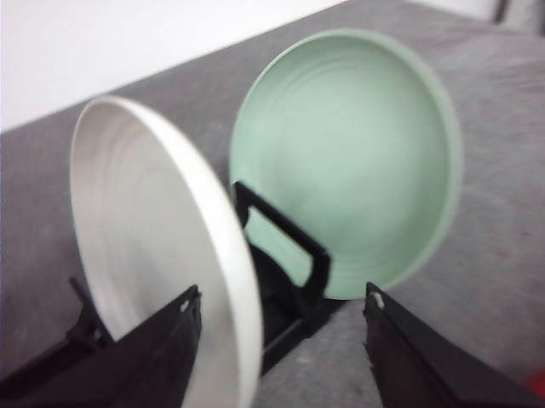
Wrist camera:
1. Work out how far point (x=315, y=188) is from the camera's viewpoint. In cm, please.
That's 33.4 cm.
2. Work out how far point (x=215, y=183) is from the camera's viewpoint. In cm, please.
That's 16.3 cm.
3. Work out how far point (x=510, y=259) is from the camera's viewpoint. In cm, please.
That's 35.2 cm.
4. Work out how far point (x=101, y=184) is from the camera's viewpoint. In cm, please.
That's 27.7 cm.
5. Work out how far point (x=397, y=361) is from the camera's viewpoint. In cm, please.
That's 9.4 cm.
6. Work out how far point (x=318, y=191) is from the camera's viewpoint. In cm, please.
That's 33.3 cm.
